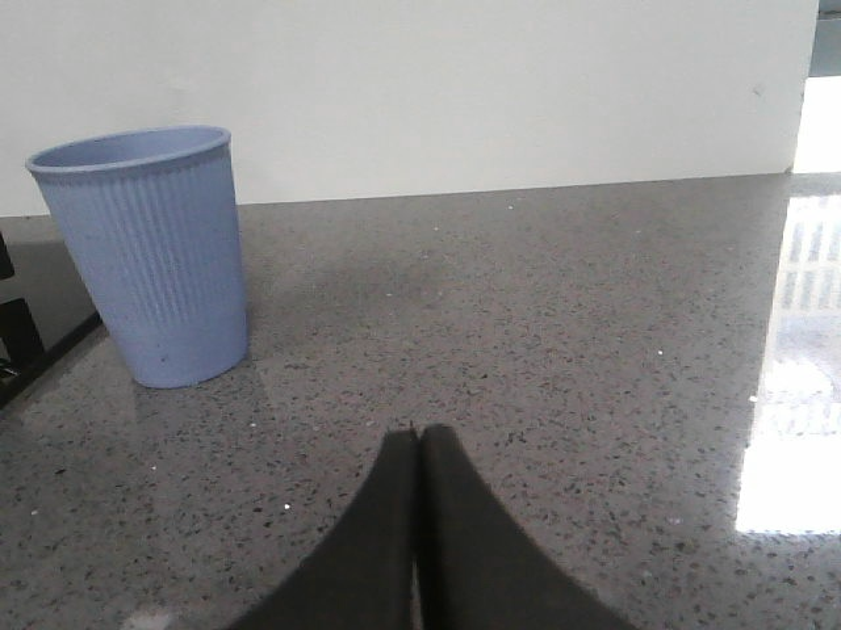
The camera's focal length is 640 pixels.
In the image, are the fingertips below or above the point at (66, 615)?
above
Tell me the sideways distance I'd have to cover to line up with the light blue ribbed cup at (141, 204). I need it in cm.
11.0 cm to the left
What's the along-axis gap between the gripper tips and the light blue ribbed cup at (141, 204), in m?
0.155 m
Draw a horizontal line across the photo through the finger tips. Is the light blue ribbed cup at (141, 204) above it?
yes
